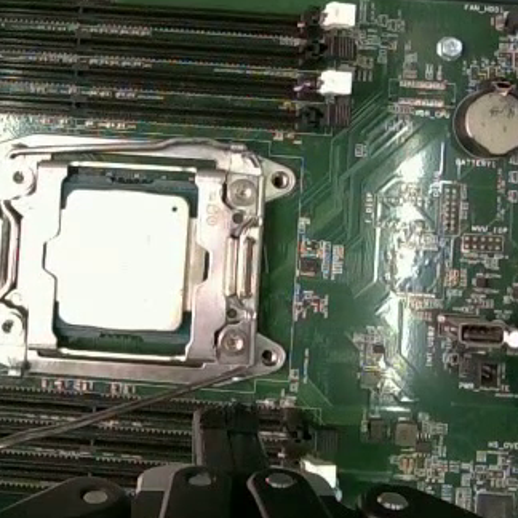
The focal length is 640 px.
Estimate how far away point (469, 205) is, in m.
0.20
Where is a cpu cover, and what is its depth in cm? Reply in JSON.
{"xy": [232, 269], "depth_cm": 19.4}
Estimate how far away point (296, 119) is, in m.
0.20
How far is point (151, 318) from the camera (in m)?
0.19
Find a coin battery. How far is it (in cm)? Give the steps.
Location: (493, 123)
Opposite edges: (476, 93), (507, 154)
Apparent span = √((507 - 476)² + (154 - 93)²) = 68 px
Actual span ≈ 2.1 cm
Distance from the camera = focal length · actual span / apparent span = 640 · 2.1 / 68 = 19.8 cm
